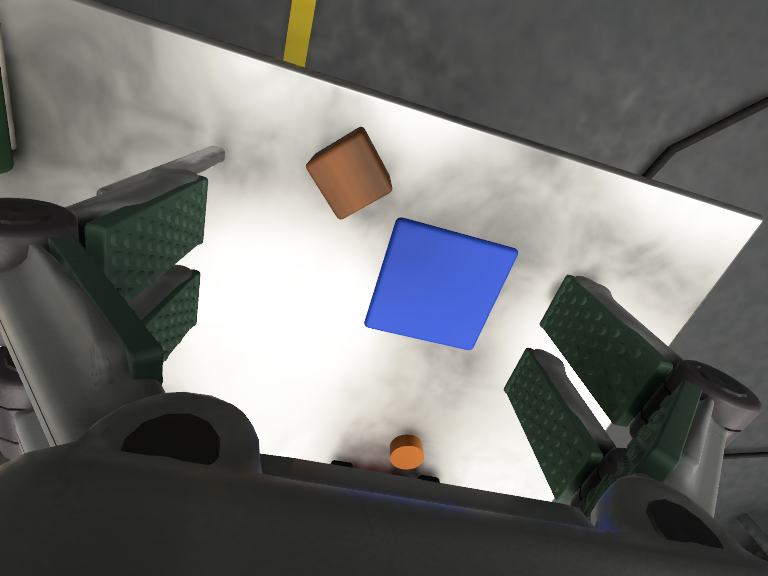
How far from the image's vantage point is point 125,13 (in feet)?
0.747

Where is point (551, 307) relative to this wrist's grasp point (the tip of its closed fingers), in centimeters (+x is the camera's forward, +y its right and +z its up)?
(0.0, 5.8, -0.3)

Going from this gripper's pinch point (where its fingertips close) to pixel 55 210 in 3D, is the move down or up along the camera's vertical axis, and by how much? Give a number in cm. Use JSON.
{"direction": "up", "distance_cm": 1.7}

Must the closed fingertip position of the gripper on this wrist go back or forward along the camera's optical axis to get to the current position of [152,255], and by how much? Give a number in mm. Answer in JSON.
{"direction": "back", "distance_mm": 41}

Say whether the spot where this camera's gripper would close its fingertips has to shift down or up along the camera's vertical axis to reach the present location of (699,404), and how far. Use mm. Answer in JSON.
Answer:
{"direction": "down", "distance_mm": 19}

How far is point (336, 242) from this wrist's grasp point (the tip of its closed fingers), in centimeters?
17.4

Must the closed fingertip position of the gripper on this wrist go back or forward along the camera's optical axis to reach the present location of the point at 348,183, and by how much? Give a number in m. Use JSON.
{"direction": "forward", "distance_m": 0.107}

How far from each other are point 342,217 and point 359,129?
2.15 inches

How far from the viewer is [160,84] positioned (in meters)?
0.244

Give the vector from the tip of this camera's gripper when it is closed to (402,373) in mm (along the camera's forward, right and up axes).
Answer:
(227, 19, -75)

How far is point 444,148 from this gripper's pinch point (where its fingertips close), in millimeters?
175

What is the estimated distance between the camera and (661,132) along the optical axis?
1.009 metres

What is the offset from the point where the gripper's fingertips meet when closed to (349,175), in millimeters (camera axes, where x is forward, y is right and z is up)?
(105, -19, 71)

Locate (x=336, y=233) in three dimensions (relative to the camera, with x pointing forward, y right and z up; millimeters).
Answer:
(292, -36, 41)

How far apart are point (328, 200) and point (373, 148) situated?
0.044 metres

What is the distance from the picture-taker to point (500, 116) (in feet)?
3.215

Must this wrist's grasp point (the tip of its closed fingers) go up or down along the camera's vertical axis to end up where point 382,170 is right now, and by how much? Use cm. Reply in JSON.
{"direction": "up", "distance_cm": 7.4}

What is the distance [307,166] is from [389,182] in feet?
0.164

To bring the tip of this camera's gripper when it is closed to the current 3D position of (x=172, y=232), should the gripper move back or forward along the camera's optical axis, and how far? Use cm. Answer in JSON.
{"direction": "back", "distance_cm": 3.5}

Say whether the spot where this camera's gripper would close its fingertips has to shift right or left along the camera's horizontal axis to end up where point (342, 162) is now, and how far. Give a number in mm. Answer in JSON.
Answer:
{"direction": "left", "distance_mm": 22}
